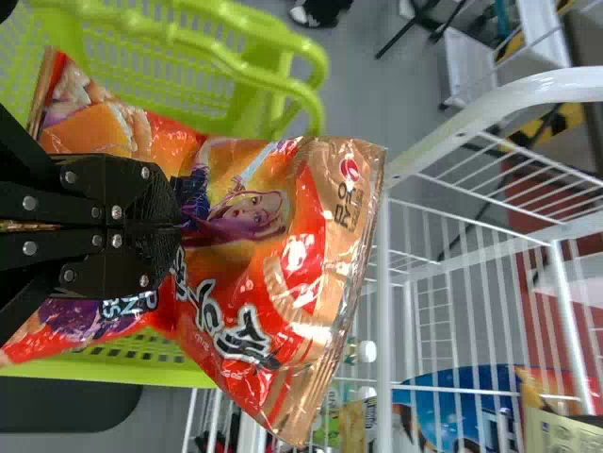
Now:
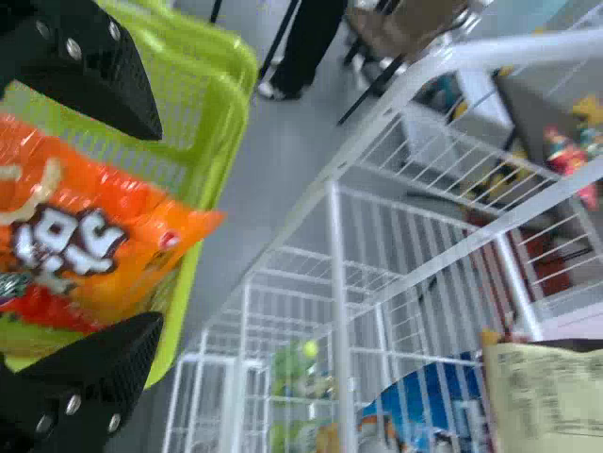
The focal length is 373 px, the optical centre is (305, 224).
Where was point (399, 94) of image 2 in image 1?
[478, 119]
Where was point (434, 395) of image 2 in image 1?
[463, 402]
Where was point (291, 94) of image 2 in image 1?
[326, 22]
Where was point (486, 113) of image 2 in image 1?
[545, 53]
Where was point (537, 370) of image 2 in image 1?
[585, 423]
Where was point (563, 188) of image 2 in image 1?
out of view
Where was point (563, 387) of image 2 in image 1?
out of view
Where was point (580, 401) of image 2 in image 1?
out of view
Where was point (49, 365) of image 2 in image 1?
on the gripper
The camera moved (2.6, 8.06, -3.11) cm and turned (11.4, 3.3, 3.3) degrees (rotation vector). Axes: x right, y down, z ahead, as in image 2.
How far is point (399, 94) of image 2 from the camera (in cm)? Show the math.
In image 1: (478, 119)
Lens distortion: small
With the camera's turn undone = (478, 119) rotated by (-11.4, -3.3, -3.3) degrees = (443, 189)
Shift in y = 189 - 94 = 95 px
Pixels from centre = 189 - 224 = -35 px
Depth = (focal length × move down - pixels from centre × move ahead) / shift = (373 × 8.06 - (-35) × (-3.11)) / 95 = (3006.38 - 108.85) / 95 = 2897.53 / 95 = 30.5 cm
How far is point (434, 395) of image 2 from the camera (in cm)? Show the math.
In image 1: (463, 402)
Lens distortion: small
With the camera's turn undone = (463, 402) rotated by (-11.4, -3.3, -3.3) degrees = (469, 488)
Shift in y = 488 - 395 = 93 px
Pixels from centre = 488 - 224 = 264 px
Depth = (focal length × move down - pixels from centre × move ahead) / shift = (373 × 8.06 - 264 × (-3.11)) / 93 = (3006.38 - (-821.04)) / 93 = 3827.42 / 93 = 41.2 cm
